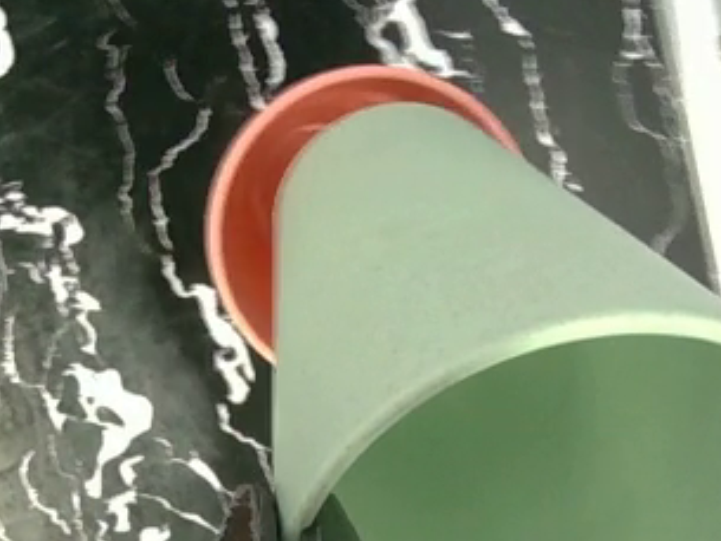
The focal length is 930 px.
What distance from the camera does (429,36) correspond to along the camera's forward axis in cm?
37.3

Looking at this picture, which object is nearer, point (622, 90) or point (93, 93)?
point (93, 93)

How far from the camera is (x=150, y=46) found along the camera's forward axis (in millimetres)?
358

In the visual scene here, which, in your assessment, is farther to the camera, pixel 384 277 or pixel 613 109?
pixel 613 109

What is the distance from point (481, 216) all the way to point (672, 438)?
5.2 centimetres

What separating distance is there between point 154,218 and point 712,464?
0.863ft

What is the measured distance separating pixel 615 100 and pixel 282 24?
137mm

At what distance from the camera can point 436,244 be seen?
143mm

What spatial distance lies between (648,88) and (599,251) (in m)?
0.280

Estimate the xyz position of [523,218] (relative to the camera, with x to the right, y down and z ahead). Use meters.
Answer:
(0.025, -0.008, 0.145)

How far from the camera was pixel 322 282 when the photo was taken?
15.7cm

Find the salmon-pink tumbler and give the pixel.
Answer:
[242, 235]

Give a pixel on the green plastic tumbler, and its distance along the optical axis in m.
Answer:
(530, 426), 0.189 m

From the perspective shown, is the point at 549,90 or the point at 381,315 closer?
the point at 381,315

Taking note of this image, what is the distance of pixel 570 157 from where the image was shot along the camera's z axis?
0.390 metres

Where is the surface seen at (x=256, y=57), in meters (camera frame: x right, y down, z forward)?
(-0.040, -0.080, 0.364)

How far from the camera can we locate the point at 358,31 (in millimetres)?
369

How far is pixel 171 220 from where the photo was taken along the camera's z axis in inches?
14.53

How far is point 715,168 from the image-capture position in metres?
0.401
